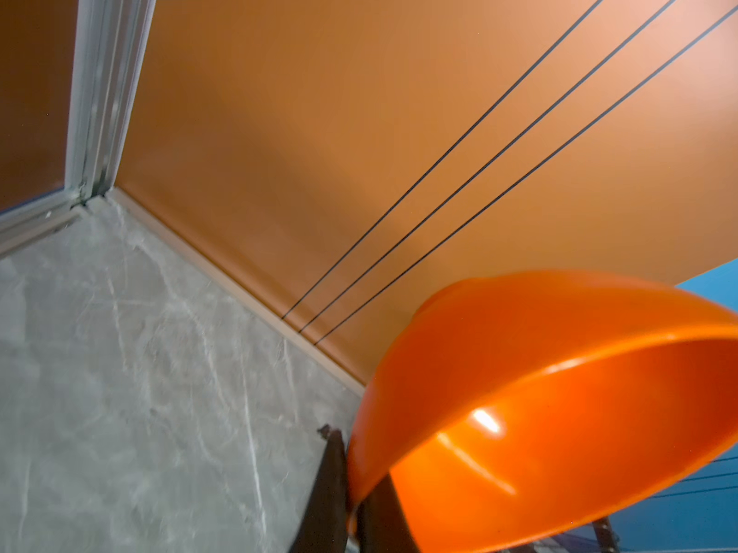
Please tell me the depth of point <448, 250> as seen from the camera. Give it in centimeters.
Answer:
about 39.5 centimeters
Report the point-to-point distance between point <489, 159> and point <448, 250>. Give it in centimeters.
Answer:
about 11.0 centimeters
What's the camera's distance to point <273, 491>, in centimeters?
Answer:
about 37.8 centimeters
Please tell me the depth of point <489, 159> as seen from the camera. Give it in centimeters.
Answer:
about 32.6 centimeters
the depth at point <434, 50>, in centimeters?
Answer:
about 28.4 centimeters
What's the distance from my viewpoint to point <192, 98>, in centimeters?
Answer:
about 35.6 centimeters
